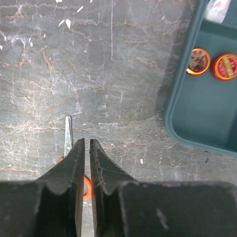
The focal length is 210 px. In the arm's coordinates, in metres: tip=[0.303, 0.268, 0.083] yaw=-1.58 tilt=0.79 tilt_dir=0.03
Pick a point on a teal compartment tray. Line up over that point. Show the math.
Teal compartment tray: at (204, 120)
Where the gripper would land: (90, 128)
Offset right in the picture ~ 0.116 m
Offset up in the picture ~ 0.009 m
Picture right, in the arm's axes = (cos(yaw), sin(yaw)) = (cos(-1.58), sin(-1.58)) = (-0.009, -1.000)
Picture up, in the arm's axes = (-sin(yaw), cos(yaw)) = (1.000, -0.009)
Move = offset right * picture right + offset up * picture up = 0.116 * (-0.009, -1.000) + 0.009 * (1.000, -0.009) = (0.008, -0.116) m
Target = tip + move = (0.303, 0.268) + (0.008, -0.116) = (0.311, 0.152) m
Length of the move = sqrt(0.008**2 + (-0.116)**2) = 0.116 m
Lined up to begin with (within 0.02 m)? 0.116 >= 0.02, so no
